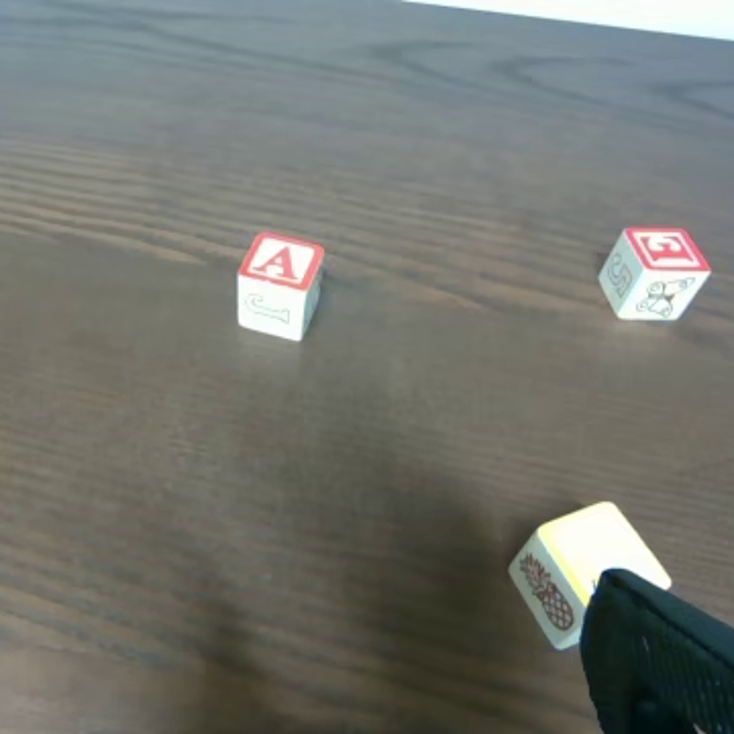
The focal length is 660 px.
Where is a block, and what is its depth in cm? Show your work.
Position in the image: (586, 543)
Opposite edges: (526, 604), (637, 537)
Size in pixels = sqrt((637 - 526)^2 + (604 - 537)^2) = 130 px
Real size: about 4.1 cm
Distance = focal length * real size / size in pixels = 660 * 4.1 / 130 = 20.8 cm
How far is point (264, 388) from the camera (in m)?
0.272
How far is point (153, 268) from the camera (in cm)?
31.6
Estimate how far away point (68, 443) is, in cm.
25.1
